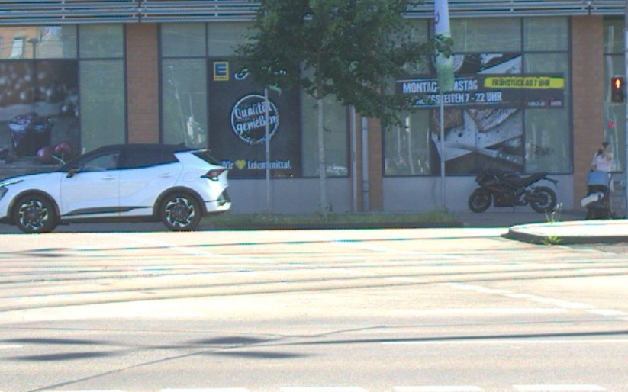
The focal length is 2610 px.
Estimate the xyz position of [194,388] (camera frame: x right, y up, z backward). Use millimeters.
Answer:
(-701, -1121, -15297)

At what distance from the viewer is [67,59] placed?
6320 centimetres

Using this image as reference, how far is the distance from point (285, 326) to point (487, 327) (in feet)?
5.16

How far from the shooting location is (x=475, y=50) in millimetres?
62990

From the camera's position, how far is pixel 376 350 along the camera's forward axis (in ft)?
59.0

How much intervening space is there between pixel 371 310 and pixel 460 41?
109 feet

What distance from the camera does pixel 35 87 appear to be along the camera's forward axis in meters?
63.3

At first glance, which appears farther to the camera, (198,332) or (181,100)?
(181,100)

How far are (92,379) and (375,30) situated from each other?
38.2 meters

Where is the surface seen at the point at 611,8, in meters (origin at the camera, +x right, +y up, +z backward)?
(7.09, 4.45, -62.42)

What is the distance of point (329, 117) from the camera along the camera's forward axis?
6312 cm

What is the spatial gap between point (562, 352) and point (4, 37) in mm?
46859

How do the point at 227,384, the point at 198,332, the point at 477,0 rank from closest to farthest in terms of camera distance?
the point at 227,384 → the point at 198,332 → the point at 477,0

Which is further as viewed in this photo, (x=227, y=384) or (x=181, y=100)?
(x=181, y=100)

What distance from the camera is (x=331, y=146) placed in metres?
63.1

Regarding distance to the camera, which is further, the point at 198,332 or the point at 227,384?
the point at 198,332

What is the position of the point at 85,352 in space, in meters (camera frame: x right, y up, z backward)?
(-1.53, -1.04, -17.50)

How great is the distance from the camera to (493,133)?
6307 cm

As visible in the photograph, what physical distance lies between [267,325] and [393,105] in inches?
1365

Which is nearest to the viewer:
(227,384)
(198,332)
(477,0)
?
(227,384)

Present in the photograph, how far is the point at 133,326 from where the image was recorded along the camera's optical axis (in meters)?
19.8

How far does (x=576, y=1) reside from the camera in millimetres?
62311

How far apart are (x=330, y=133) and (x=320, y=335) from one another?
44.0 meters
